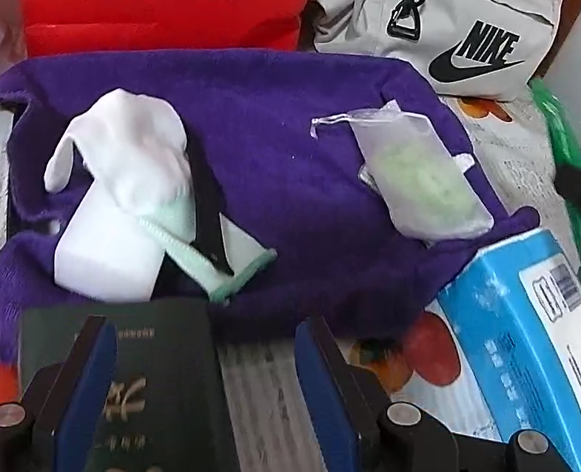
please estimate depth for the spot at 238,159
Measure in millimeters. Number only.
308
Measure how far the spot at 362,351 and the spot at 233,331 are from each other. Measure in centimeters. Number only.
8.3
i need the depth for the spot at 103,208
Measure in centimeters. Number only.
20.6
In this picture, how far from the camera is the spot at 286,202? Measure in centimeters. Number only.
29.7
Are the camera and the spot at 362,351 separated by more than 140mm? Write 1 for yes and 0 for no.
1
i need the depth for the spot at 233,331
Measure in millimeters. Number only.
218
